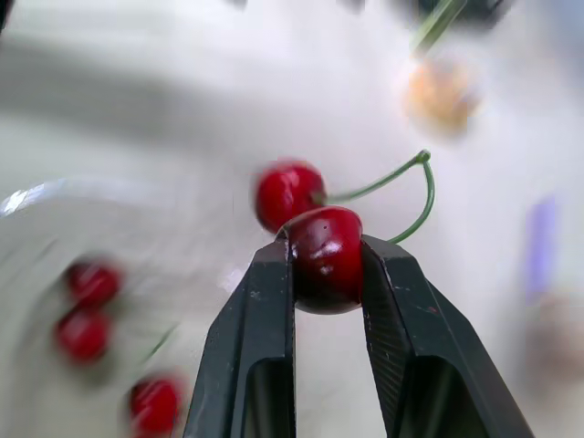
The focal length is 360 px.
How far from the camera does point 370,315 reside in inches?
3.26

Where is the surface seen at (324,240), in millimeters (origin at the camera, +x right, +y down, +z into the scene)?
(8, 5, 89)

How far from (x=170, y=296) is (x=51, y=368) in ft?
0.234

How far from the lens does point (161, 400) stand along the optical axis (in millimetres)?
187

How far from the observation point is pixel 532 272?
1.106 feet

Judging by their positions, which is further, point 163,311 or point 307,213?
point 163,311

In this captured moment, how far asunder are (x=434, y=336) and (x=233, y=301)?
0.038 metres

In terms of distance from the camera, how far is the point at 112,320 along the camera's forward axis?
214 mm

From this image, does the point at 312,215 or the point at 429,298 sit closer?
the point at 429,298

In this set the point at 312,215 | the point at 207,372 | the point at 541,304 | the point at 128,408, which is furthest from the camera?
the point at 541,304

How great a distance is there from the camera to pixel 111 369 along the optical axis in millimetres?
203

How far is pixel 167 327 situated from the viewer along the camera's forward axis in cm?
22.1

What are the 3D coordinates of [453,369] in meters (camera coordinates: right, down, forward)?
(0.026, 0.024, 0.058)

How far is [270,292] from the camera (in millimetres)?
70

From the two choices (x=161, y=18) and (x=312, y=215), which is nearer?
(x=312, y=215)

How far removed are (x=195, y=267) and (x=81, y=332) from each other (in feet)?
0.250

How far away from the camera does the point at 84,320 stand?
191 mm

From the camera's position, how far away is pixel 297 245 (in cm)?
9.1

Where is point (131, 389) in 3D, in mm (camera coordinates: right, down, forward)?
(-87, 92, 195)

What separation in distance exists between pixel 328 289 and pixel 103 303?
0.168m

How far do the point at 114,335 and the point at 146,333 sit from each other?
1.8cm

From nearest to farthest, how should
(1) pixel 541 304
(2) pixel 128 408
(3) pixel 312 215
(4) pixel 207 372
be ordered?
(4) pixel 207 372
(3) pixel 312 215
(2) pixel 128 408
(1) pixel 541 304

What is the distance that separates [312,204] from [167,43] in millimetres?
288
